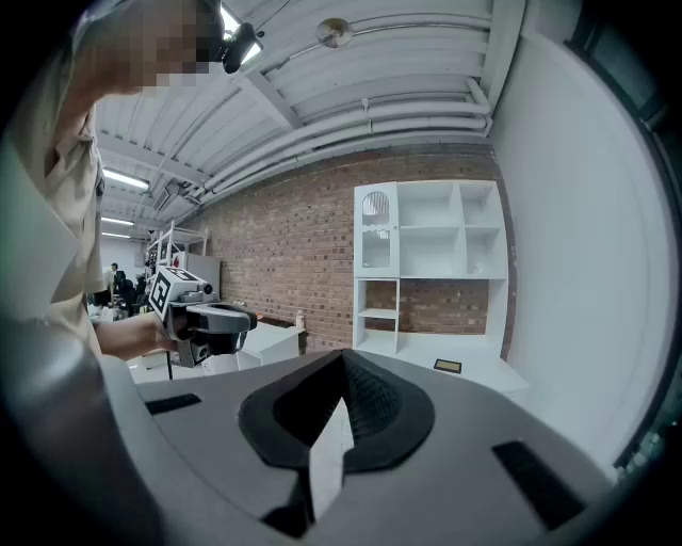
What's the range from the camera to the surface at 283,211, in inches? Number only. 67.0
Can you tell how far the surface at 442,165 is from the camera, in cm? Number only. 115.3
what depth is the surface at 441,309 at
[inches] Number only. 45.4
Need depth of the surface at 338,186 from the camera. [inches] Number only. 58.4
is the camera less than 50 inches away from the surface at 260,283 Nope
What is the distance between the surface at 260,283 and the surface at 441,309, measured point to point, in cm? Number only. 189.5
